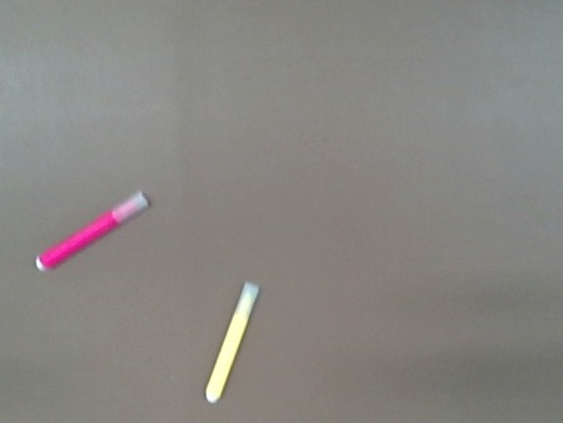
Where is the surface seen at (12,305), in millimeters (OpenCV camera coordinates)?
(-287, 100, 585)

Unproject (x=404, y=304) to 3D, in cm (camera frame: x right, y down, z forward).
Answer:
(12.7, 9.7, 59.2)

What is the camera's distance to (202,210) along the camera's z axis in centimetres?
58.1

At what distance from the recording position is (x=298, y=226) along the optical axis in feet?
1.91

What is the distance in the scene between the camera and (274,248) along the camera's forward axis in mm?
585

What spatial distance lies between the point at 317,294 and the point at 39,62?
36.3cm

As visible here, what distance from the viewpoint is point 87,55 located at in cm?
56.7

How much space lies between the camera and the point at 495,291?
0.59 m

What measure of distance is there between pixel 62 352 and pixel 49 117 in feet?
0.81

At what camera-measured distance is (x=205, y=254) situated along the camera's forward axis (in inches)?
23.00

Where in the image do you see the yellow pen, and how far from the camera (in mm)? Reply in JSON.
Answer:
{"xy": [232, 342], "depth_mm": 589}

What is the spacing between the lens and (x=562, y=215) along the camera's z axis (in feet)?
1.92

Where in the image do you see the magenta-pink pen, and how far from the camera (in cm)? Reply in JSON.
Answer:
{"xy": [89, 230], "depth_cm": 57.2}

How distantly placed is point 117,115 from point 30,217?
139 millimetres

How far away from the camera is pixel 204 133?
57.4 centimetres

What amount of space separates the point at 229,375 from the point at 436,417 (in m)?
0.23
